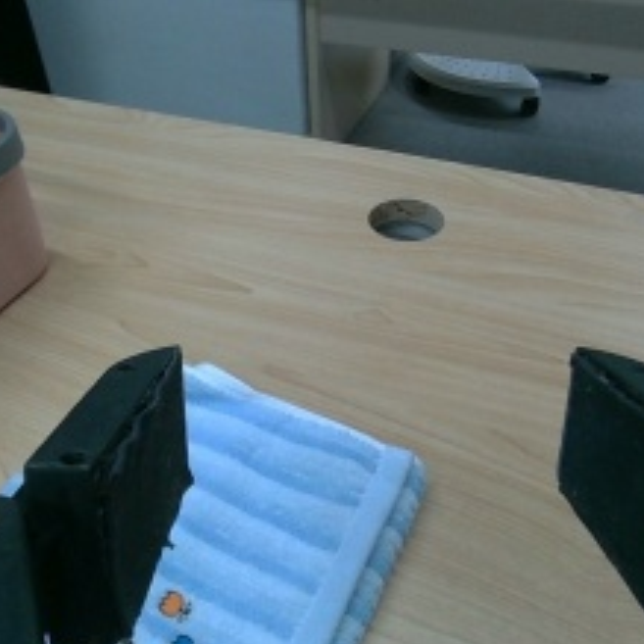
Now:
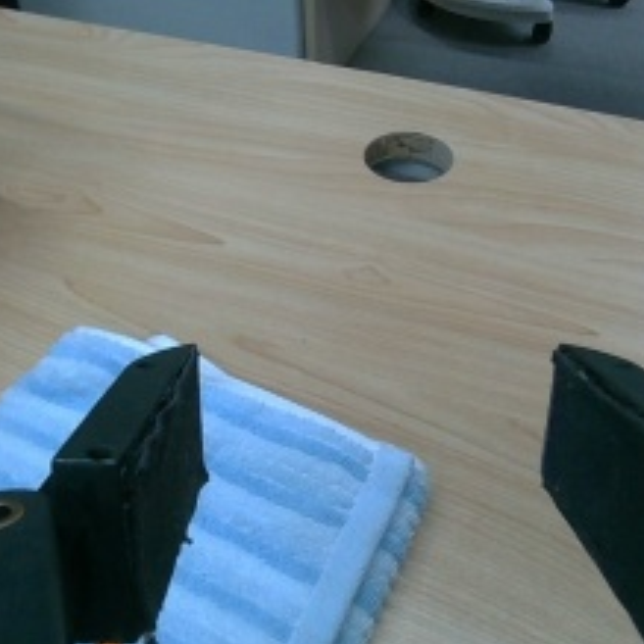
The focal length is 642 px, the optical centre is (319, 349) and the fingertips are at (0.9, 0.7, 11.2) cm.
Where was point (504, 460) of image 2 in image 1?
[487, 461]
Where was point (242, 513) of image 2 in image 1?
[275, 500]
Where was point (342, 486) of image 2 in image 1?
[357, 476]
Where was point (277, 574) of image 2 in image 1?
[305, 545]
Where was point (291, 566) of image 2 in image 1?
[317, 538]
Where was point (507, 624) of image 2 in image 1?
[492, 587]
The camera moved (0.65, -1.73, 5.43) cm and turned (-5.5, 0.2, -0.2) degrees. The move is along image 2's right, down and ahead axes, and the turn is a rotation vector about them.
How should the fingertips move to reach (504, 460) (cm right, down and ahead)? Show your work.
Match in image 1: (487, 461)
Lens distortion: small
Without the rotation = (487, 461) rotated by (5.5, -0.2, 0.2) degrees = (482, 399)
Disparity in y = 399 − 460 = -61 px
Pixels from centre = 399 − 349 = 50 px
Depth = (focal length × move down − pixels from centre × move ahead) / disparity = (642 × (-1.73) − 50 × 5.43) / (-61) = (-1110.66 − 271.5) / (-61) = -1382.16 / (-61) = 22.7 cm
Right of the camera = (x − centre x) × depth / focal length = (504 − 319) × 22.7 / 642 = 6.5 cm
Down from the camera = (y − centre y) × depth / focal length = (460 − 349) × 22.7 / 642 = 3.9 cm
From the fingertips = (right, down, depth) − fingertips = (6.5, 3.9, 22.7) − (0.9, 0.7, 11.2) = (5.6, 3.2, 11.5) cm
Between the fingers? no
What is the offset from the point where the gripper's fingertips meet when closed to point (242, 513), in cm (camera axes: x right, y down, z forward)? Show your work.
Match in image 1: (275, 500)
Lens distortion: small
Without the rotation = (275, 500) rotated by (5.5, -0.2, 0.2) degrees = (273, 436)
Disparity in y = 436 − 513 = -77 px
Pixels from centre = 436 − 349 = 87 px
Depth = (focal length × move down − pixels from centre × move ahead) / disparity = (642 × (-1.73) − 87 × 5.43) / (-77) = (-1110.66 − 472.41) / (-77) = -1583.07 / (-77) = 20.6 cm
Right of the camera = (x − centre x) × depth / focal length = (242 − 319) × 20.6 / 642 = -2.5 cm
Down from the camera = (y − centre y) × depth / focal length = (513 − 349) × 20.6 / 642 = 5.3 cm
From the fingertips = (right, down, depth) − fingertips = (-2.5, 5.3, 20.6) − (0.9, 0.7, 11.2) = (-3.4, 4.6, 9.4) cm
Between the fingers? no
